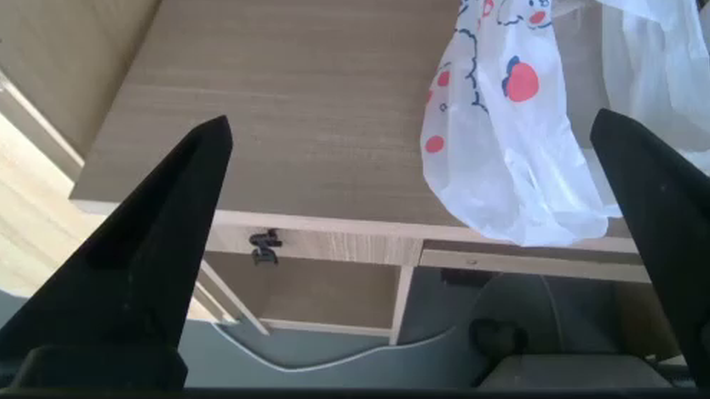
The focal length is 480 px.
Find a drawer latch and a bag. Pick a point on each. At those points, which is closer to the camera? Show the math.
Drawer latch: pixel (266, 241), depth: about 45.9 cm
Bag: pixel (577, 40), depth: about 51.5 cm
Depths: 45.9 < 51.5
Closer to the camera: drawer latch
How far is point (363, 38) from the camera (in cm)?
53.4
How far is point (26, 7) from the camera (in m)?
0.394
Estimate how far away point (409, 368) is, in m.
1.010
